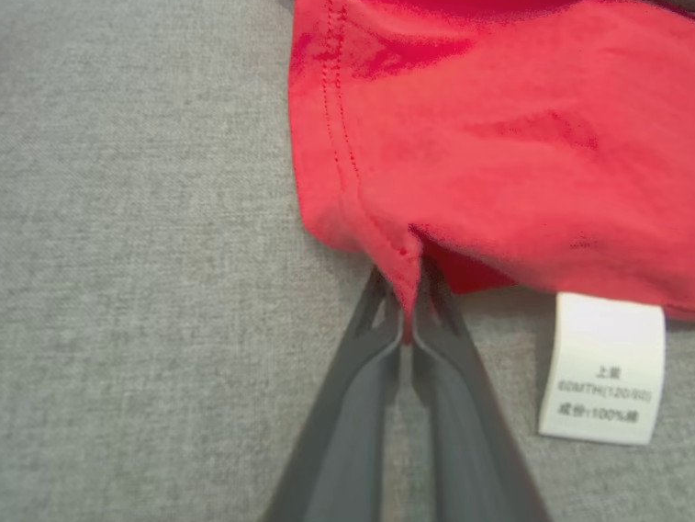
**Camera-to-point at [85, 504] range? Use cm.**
9 centimeters

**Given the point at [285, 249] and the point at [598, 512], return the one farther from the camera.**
the point at [285, 249]

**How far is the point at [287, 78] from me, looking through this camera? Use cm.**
15 centimeters

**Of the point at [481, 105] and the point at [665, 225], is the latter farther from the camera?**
nope

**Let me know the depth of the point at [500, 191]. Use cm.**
11 centimeters

